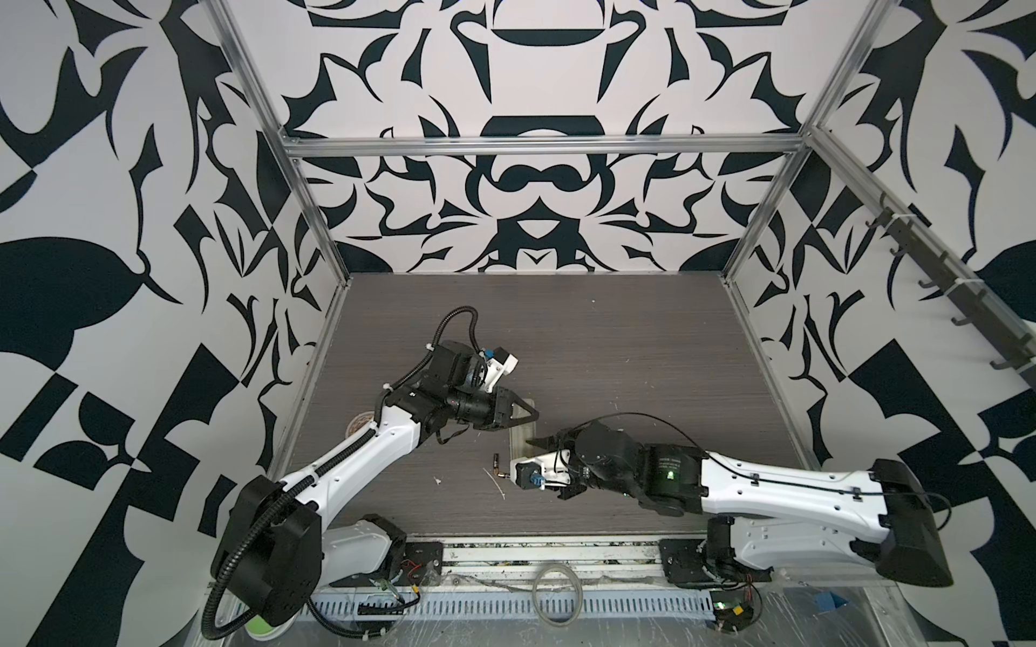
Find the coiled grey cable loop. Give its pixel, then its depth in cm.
(559, 567), 71.0 cm
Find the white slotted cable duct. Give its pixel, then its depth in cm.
(415, 605), 71.1 cm
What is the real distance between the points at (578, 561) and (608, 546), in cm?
6.5
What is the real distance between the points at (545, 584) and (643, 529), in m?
0.213
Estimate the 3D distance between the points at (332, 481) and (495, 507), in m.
0.445
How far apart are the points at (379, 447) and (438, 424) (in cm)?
11.3
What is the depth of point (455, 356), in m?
0.639
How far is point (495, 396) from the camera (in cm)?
69.6
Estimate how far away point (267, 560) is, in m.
0.405
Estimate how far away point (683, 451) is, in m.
0.539
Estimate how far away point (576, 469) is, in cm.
60.6
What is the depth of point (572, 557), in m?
0.767
